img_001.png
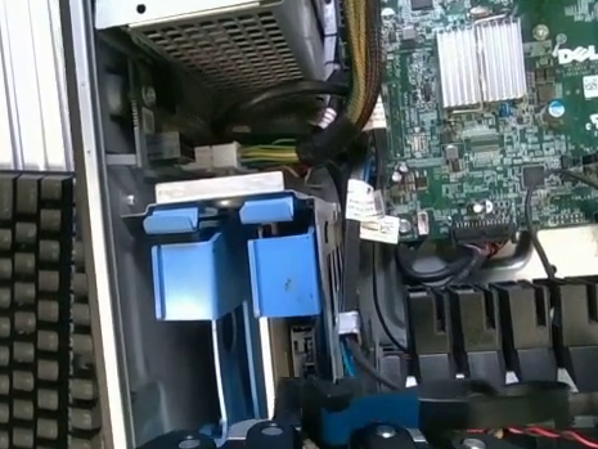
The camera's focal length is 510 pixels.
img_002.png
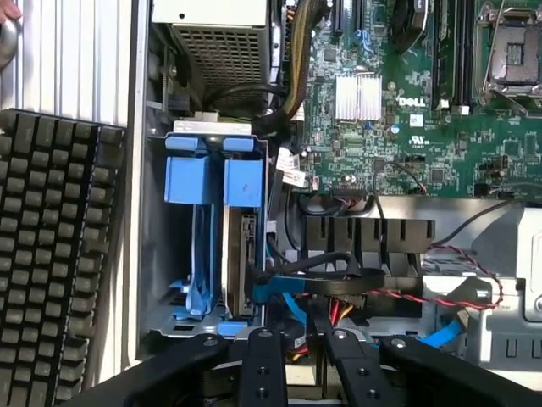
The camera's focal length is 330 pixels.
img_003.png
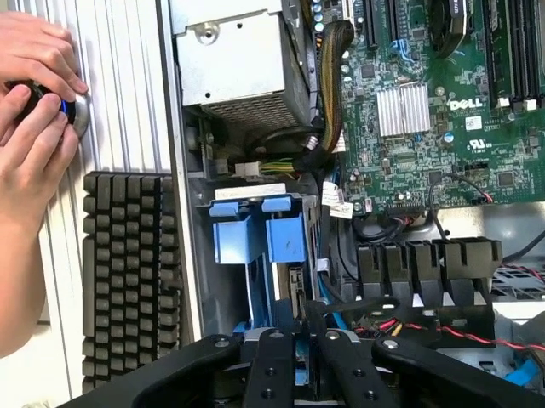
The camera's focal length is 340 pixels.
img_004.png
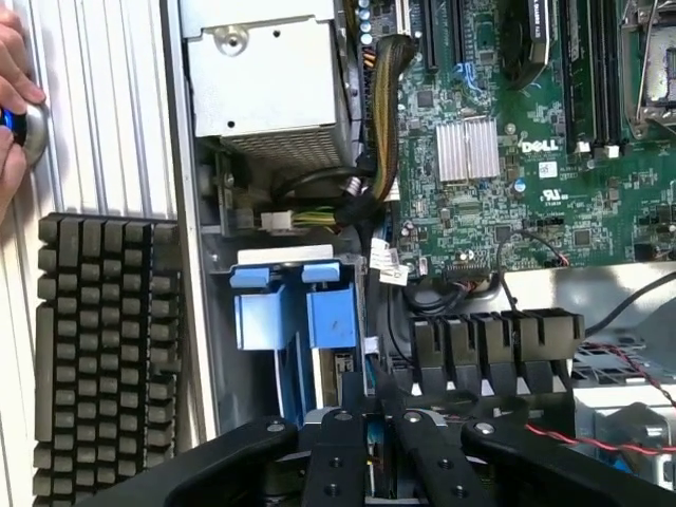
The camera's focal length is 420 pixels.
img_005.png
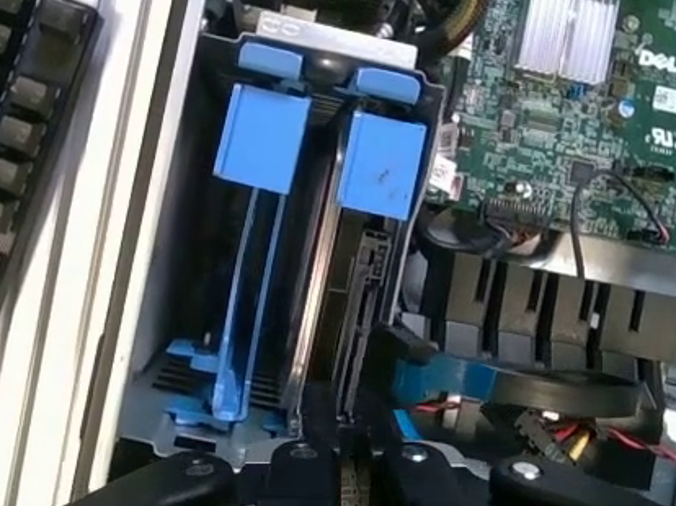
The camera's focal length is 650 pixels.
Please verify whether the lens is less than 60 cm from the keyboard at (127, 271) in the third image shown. Yes
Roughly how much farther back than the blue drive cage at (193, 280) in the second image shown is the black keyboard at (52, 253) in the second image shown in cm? 10.4 cm
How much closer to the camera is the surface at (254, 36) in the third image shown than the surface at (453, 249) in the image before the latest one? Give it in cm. 13.1 cm
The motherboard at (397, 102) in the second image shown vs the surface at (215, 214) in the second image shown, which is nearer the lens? The surface at (215, 214) in the second image shown
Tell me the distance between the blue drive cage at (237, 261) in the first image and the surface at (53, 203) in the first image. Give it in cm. 18.6 cm
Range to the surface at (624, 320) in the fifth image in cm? 25.4 cm
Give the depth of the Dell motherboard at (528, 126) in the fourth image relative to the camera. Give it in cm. 31.2 cm
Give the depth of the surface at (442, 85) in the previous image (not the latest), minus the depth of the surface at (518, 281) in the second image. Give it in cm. 6.4 cm
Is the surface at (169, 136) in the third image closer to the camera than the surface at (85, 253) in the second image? Yes
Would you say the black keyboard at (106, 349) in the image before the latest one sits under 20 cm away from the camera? No
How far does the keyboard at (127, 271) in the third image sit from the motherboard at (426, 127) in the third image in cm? 34.2 cm
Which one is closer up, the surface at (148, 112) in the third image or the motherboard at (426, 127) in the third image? The motherboard at (426, 127) in the third image
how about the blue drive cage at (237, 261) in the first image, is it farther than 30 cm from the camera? No
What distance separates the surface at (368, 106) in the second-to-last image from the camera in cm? 29.2 cm
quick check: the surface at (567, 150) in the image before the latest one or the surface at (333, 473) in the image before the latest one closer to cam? The surface at (333, 473) in the image before the latest one
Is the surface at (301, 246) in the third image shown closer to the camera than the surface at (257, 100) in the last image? No
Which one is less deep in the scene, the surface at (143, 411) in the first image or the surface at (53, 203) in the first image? The surface at (143, 411) in the first image
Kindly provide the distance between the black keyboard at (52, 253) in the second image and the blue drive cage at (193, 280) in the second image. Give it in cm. 19.2 cm
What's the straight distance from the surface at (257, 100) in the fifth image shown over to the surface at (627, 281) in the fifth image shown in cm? 25.2 cm
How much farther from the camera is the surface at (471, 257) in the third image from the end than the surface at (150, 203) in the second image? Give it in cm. 4.0 cm
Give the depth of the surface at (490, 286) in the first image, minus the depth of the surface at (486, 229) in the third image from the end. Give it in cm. -7.4 cm
